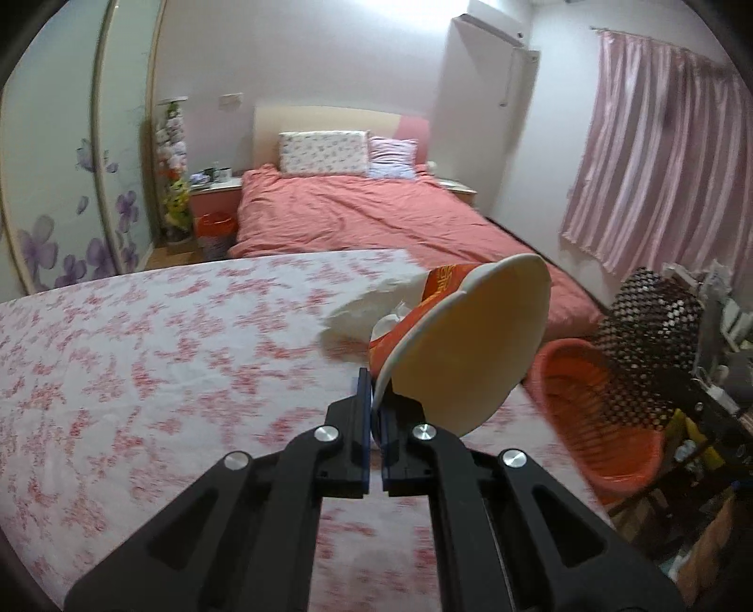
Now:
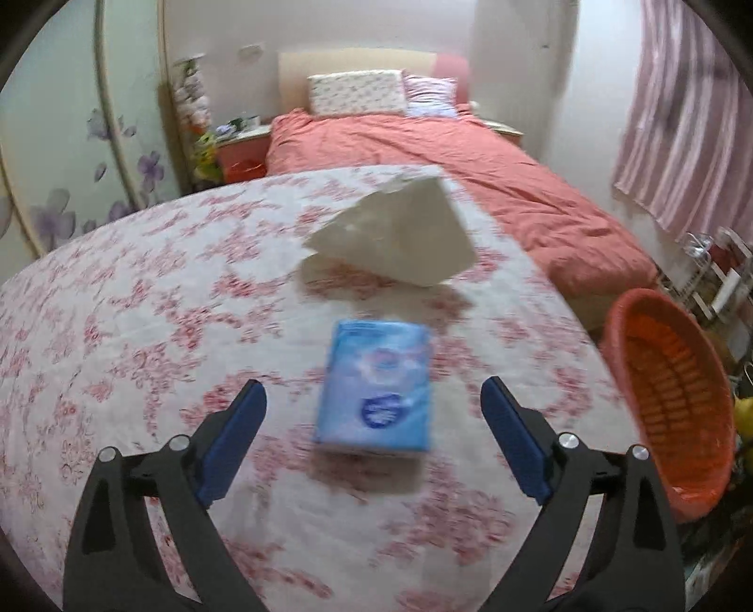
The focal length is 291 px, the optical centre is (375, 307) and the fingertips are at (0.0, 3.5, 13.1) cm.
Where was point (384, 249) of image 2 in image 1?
[380, 330]
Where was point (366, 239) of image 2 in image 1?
[368, 323]
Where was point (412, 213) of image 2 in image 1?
[401, 308]
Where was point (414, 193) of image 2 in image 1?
[402, 294]
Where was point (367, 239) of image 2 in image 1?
[369, 323]
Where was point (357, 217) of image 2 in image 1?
[361, 307]
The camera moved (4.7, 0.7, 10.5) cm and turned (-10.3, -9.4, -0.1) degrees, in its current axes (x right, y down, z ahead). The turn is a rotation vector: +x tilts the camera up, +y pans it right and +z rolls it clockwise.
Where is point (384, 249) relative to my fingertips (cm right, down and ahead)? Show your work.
In image 1: (380, 330)
Lens distortion: small
Corrected for the turn = (380, 330) rotated by (10.3, 9.4, 0.1) degrees = (429, 277)
Disparity in x = 429 - 384 = 45 px
Pixels from centre = 429 - 375 = 54 px
Depth = (focal length * move right - pixels from centre * move ahead) / disparity = (291 * 4.7 - 54 * 10.5) / 45 = (1367.7 - 567) / 45 = 800.7 / 45 = 17.8 cm
Right of the camera = (x - centre x) * depth / focal length = (384 - 375) * 17.8 / 291 = 0.6 cm
Down from the camera = (y - centre y) * depth / focal length = (249 - 307) * 17.8 / 291 = -3.5 cm
Offset = (right, down, depth) - fingertips = (0.6, -3.5, 17.8) - (0.0, 3.5, 13.1) = (0.6, -7.0, 4.7) cm
Between the fingers? no
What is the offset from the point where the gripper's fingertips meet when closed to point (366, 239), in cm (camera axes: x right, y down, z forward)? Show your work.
In image 1: (368, 323)
Lens distortion: small
Corrected for the turn = (368, 323) rotated by (10.3, 9.4, 0.1) degrees = (416, 270)
Disparity in x = 416 - 366 = 50 px
Pixels from centre = 416 - 375 = 41 px
Depth = (focal length * move right - pixels from centre * move ahead) / disparity = (291 * 4.7 - 41 * 10.5) / 50 = (1367.7 - 430.5) / 50 = 937.2 / 50 = 18.7 cm
Right of the camera = (x - centre x) * depth / focal length = (366 - 375) * 18.7 / 291 = -0.6 cm
Down from the camera = (y - centre y) * depth / focal length = (239 - 307) * 18.7 / 291 = -4.4 cm
Offset = (right, down, depth) - fingertips = (-0.6, -4.4, 18.7) - (0.0, 3.5, 13.1) = (-0.6, -7.9, 5.6) cm
Between the fingers? no
